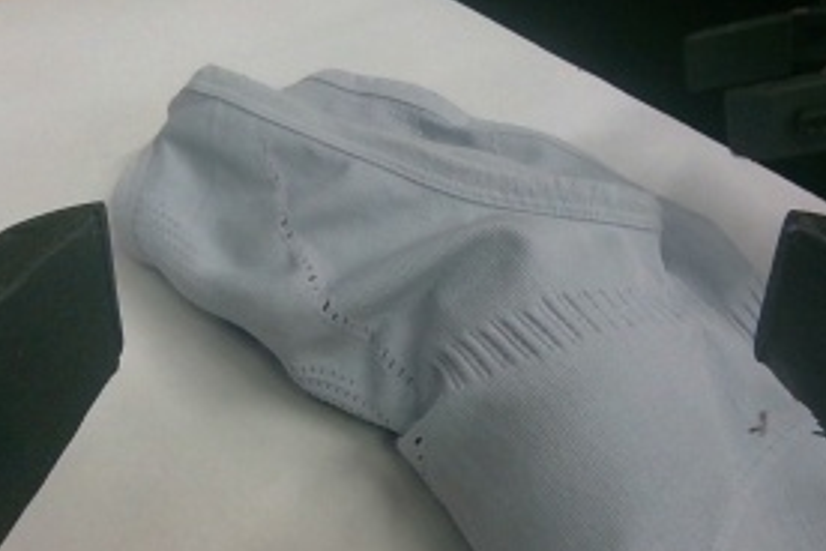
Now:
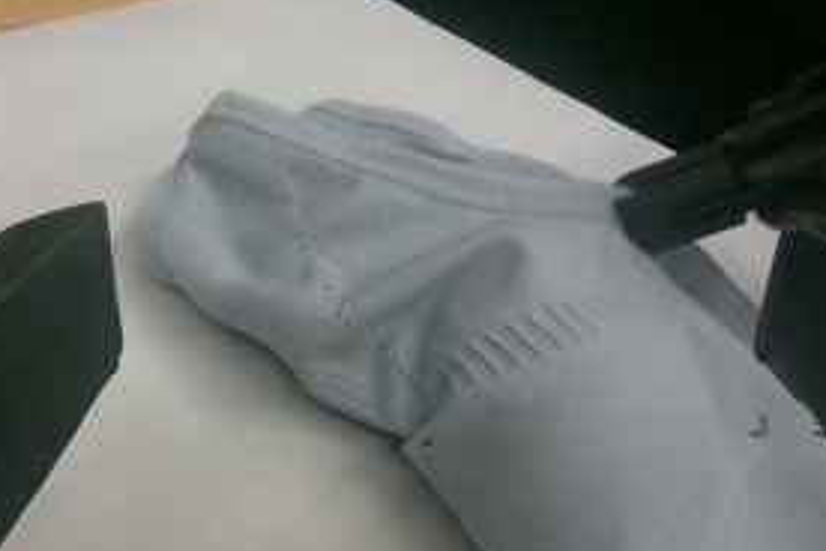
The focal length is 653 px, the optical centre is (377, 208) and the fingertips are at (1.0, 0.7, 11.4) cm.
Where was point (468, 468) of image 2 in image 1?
[461, 469]
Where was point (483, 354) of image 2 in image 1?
[478, 350]
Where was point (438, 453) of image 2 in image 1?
[430, 452]
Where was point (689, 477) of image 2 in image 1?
[696, 485]
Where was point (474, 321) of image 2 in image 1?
[469, 315]
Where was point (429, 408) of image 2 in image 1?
[422, 404]
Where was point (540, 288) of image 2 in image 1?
[539, 282]
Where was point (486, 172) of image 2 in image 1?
[484, 160]
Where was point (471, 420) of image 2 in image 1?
[465, 419]
